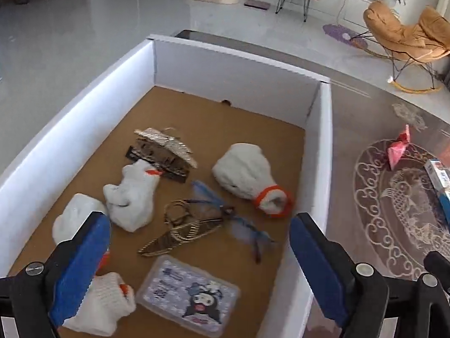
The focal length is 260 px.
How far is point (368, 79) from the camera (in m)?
1.590
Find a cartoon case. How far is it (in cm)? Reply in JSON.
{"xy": [189, 296], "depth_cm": 21.7}
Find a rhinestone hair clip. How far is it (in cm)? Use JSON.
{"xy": [162, 149], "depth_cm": 32.9}
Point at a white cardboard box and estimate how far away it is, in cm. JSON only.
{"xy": [324, 157], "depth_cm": 24.9}
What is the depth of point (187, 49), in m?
0.409
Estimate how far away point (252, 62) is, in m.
0.379
